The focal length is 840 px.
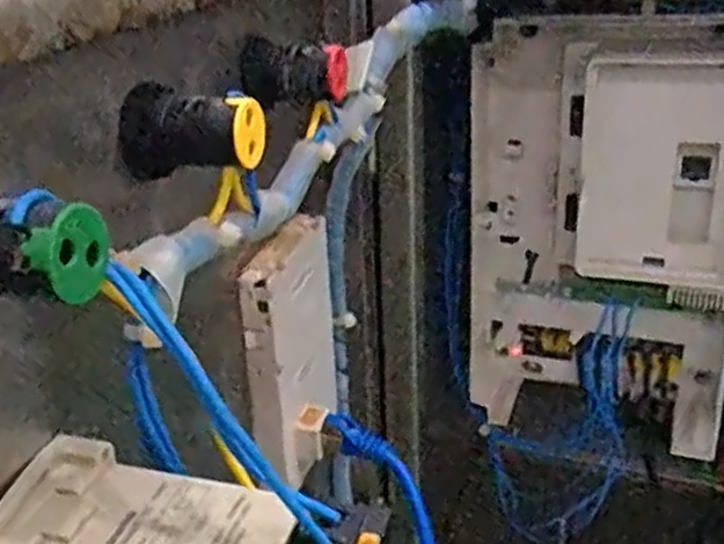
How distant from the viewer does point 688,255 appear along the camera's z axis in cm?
47.0

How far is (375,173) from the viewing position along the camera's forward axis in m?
0.425

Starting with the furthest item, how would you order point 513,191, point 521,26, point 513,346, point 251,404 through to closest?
1. point 513,346
2. point 513,191
3. point 521,26
4. point 251,404

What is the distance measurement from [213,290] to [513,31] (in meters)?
0.250

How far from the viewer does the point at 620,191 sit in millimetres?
463

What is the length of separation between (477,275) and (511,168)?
0.247ft

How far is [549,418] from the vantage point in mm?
594

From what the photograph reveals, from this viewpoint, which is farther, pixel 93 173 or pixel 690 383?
pixel 690 383

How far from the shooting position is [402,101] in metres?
0.413

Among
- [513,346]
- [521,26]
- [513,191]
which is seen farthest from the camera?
[513,346]

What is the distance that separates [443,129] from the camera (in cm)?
44.6

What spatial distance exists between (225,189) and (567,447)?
422 millimetres

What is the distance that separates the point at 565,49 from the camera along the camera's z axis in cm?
46.9

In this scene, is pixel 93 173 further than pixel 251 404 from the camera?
No

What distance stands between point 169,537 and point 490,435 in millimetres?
412

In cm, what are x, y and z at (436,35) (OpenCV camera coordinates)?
(3.5, -11.2, 40.1)

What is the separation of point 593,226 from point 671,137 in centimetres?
6.1

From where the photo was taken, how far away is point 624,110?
0.446 m

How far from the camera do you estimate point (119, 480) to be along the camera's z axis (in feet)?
0.694

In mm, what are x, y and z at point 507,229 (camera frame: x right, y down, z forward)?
(92, -27, 535)

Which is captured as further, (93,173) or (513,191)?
(513,191)

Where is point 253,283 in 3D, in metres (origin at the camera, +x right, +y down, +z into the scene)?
(-0.043, 0.005, 0.328)

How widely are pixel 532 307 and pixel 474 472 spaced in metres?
0.122
